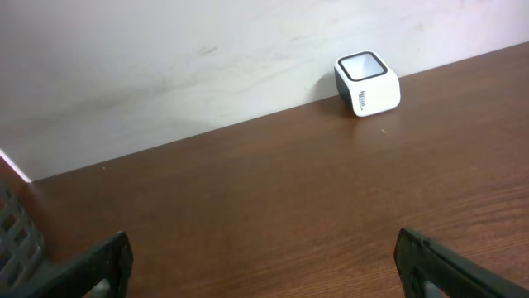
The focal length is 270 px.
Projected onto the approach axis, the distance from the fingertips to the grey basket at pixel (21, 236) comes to 17 cm.
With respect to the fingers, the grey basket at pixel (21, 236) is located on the left.
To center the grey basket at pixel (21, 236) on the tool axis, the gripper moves 29 cm left and 16 cm down.
